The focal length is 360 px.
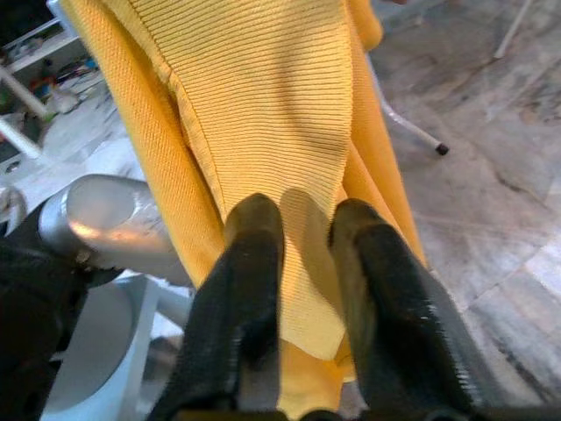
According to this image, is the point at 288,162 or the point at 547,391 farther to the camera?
the point at 547,391

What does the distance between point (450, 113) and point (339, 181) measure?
1.159 m

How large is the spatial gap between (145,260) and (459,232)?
31.53 inches

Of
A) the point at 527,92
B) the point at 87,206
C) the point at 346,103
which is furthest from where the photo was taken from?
the point at 527,92

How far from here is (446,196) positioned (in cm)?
94.2

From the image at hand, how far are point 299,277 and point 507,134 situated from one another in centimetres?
109.1

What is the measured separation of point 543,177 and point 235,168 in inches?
40.41

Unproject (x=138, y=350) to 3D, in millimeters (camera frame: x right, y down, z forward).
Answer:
(-273, 277, 683)

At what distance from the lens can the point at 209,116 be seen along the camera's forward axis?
0.368ft

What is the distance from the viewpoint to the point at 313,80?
8.5cm

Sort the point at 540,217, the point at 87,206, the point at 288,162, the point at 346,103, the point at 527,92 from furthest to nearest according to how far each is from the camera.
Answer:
1. the point at 527,92
2. the point at 540,217
3. the point at 87,206
4. the point at 288,162
5. the point at 346,103

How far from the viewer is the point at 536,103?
1.007 metres

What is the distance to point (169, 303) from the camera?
2.592 feet

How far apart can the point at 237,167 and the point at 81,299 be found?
25.4cm

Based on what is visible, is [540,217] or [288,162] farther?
[540,217]

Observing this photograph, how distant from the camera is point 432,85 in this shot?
3.904 ft

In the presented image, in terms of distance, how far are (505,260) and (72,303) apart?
0.865 meters

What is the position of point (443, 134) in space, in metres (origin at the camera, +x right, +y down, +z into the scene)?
(0.490, -0.215, 1.053)

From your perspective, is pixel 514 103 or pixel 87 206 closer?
pixel 87 206

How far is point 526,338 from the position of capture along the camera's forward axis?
718mm

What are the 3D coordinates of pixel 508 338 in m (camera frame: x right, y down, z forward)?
(0.473, 0.273, 0.728)

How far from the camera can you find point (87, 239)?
293mm

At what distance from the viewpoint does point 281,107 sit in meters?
0.096
